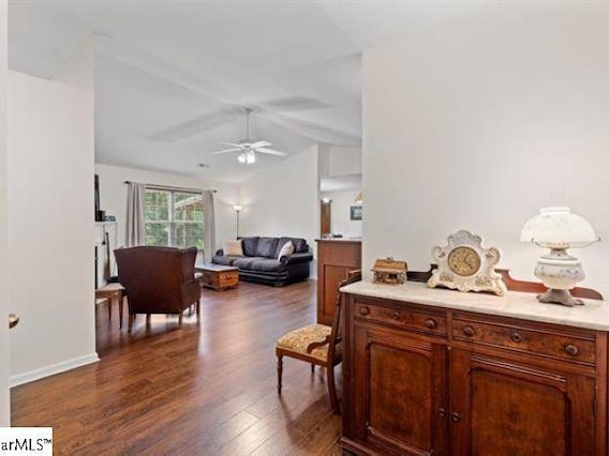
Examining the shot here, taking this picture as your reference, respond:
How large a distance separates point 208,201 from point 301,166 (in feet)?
8.55

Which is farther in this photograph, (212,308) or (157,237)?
(157,237)

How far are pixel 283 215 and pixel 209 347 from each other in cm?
492

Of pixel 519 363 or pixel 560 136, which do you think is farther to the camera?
pixel 560 136

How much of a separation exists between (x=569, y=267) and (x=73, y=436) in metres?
2.85

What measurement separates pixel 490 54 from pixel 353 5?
2.93 ft

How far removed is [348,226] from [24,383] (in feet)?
26.3

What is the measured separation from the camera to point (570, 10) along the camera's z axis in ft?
5.37

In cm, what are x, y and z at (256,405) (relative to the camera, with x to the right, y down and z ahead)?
(-34, 126, 224)

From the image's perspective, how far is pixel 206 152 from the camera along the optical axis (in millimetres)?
6541

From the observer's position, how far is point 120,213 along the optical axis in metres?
6.59

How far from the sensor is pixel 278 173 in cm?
797

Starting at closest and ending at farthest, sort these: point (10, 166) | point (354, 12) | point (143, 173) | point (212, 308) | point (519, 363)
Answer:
point (519, 363) < point (354, 12) < point (10, 166) < point (212, 308) < point (143, 173)

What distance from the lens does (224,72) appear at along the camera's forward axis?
125 inches

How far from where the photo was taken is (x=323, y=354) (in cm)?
223

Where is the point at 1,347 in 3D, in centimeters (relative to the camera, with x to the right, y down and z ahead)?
(-77, 30, 81)

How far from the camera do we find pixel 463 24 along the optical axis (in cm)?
196

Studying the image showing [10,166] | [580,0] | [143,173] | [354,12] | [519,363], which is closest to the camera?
[519,363]

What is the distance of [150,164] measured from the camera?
22.0 ft

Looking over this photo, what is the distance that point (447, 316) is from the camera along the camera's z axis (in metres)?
1.50

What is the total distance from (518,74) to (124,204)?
7.00m

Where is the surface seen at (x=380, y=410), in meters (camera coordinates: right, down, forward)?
(0.41, 0.99, 1.70)
